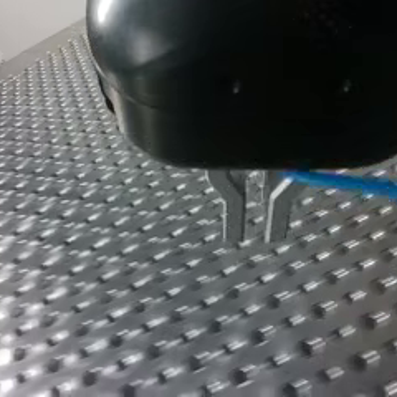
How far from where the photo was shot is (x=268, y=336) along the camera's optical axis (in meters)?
0.20

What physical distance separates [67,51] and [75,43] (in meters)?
0.03

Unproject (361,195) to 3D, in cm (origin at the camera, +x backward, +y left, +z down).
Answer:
(-26.1, -8.5, -0.1)

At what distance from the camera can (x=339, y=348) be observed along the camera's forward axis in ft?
0.62

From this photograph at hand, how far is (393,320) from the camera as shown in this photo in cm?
19.3

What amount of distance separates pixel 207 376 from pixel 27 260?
0.450 ft

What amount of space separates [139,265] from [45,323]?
52 mm

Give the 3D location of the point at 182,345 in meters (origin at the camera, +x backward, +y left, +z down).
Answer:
(-0.208, 0.007, 0.061)

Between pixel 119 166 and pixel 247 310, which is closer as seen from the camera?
pixel 247 310

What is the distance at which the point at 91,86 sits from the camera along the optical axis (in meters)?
0.49

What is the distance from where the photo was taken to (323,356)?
0.19 meters

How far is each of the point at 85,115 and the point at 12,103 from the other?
106 mm

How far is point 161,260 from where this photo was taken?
10.03 inches

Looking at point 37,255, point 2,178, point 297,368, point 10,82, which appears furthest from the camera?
point 10,82

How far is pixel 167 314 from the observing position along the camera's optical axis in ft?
0.73

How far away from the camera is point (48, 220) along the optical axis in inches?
12.19

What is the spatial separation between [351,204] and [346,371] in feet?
0.33

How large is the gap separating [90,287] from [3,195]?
13.3 centimetres

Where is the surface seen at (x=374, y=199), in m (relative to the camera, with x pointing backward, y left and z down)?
(-0.256, -0.091, 0.000)

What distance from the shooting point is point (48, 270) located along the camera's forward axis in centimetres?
26.9

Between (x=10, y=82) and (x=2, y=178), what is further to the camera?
(x=10, y=82)

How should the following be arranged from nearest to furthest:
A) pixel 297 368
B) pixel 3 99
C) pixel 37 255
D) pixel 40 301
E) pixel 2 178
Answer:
pixel 297 368, pixel 40 301, pixel 37 255, pixel 2 178, pixel 3 99
